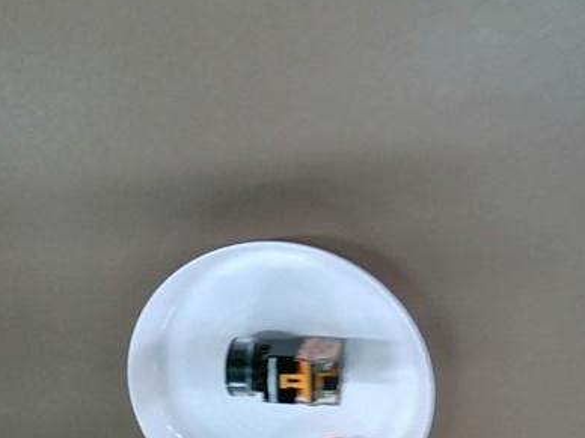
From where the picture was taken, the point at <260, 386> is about 32.8 cm away.
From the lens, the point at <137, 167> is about 35.6 cm away.
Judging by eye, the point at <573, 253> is 31.0 cm from the camera.
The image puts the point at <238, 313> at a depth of 35.3 cm.
